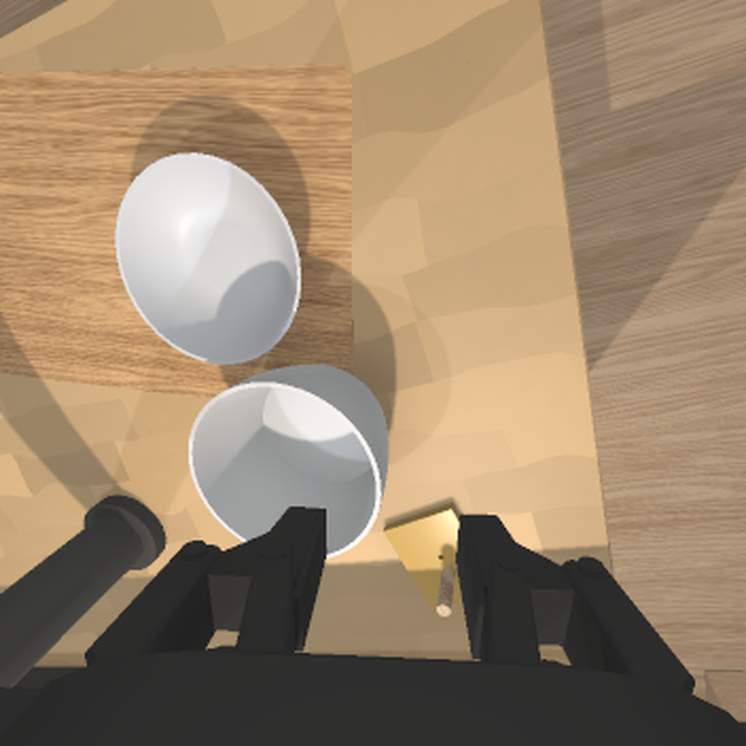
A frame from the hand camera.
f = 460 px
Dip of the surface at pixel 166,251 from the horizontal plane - 44°
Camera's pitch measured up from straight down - 24°
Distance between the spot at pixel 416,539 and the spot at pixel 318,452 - 123 mm
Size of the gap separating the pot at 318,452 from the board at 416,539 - 51 mm
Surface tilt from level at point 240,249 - 0°
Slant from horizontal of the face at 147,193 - 62°
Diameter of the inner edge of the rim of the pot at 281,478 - 144 mm
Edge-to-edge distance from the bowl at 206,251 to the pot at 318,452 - 13 mm
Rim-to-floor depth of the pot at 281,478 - 86 mm
